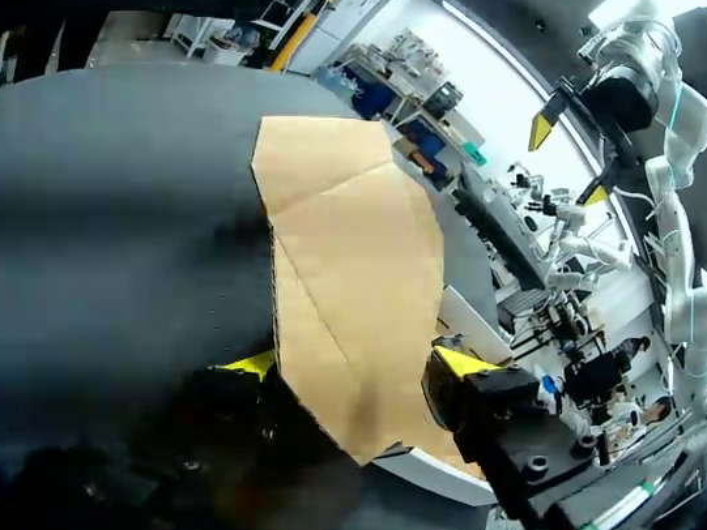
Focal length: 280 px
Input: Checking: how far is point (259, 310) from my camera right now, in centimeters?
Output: about 17.4 cm
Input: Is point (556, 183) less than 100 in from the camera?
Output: nope
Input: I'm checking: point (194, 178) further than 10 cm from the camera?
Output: yep
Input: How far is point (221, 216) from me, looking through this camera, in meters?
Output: about 0.197 m
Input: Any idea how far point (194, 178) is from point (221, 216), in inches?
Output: about 1.8 in
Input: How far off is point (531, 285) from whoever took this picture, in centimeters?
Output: about 129.6 cm
